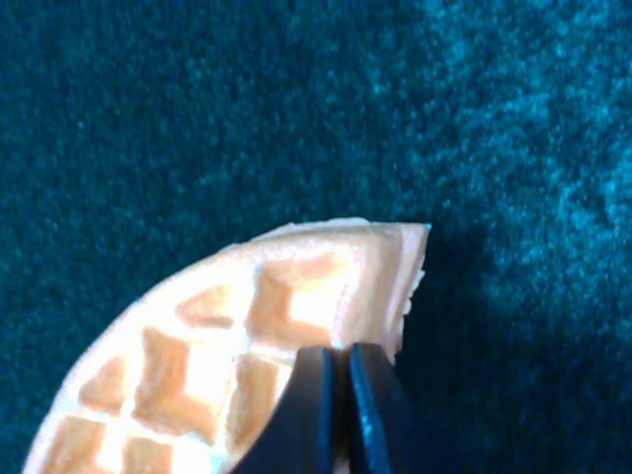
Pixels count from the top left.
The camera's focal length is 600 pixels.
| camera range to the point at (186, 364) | 12 cm |
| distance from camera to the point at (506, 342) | 17 cm |
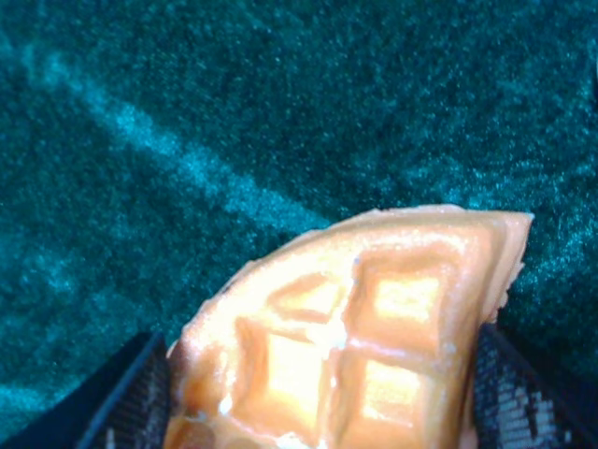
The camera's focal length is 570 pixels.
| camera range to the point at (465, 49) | 14 cm |
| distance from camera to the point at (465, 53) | 14 cm |
